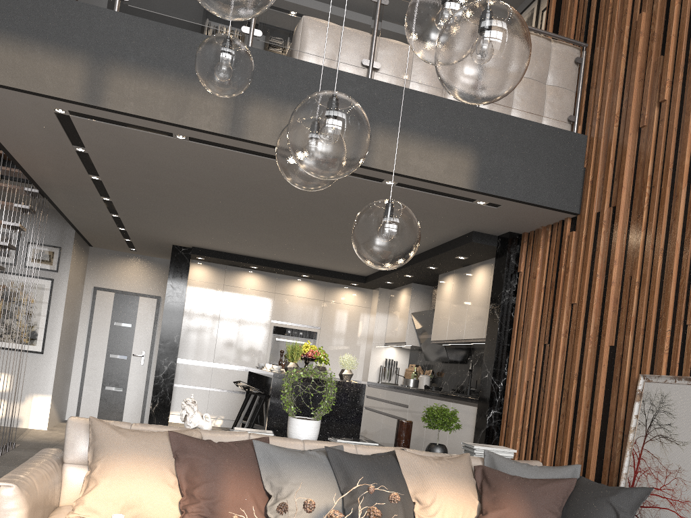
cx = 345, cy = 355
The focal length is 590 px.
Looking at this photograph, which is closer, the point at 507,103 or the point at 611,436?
the point at 611,436

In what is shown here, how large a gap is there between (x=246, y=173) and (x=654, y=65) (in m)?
2.90

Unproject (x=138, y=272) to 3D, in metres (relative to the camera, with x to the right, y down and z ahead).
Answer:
(-3.20, -1.28, 9.13)

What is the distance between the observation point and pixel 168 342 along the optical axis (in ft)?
25.9

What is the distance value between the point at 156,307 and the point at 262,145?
586 cm

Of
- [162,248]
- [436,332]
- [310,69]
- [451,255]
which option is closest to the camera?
[310,69]

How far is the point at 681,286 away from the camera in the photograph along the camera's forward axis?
11.3ft

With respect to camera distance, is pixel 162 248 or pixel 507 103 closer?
pixel 507 103

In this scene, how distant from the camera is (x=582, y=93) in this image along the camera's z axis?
15.1 feet

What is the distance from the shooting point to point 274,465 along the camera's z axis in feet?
10.3

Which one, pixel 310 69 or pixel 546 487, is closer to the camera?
pixel 546 487

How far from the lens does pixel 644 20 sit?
4029mm

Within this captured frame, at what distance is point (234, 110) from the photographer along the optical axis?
3.78 metres

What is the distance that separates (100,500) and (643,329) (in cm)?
326

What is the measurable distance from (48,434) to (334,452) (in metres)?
5.50

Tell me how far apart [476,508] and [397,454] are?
1.81ft

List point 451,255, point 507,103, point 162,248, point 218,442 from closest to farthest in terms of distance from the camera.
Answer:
point 218,442
point 507,103
point 451,255
point 162,248

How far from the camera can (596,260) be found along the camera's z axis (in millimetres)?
4160

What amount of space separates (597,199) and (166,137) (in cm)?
306

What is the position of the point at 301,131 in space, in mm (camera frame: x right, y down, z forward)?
(-117, -600, 1587)

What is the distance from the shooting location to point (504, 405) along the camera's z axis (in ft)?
16.8

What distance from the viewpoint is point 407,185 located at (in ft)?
14.2

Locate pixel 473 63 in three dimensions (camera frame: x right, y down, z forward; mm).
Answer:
(304, -696, 1406)
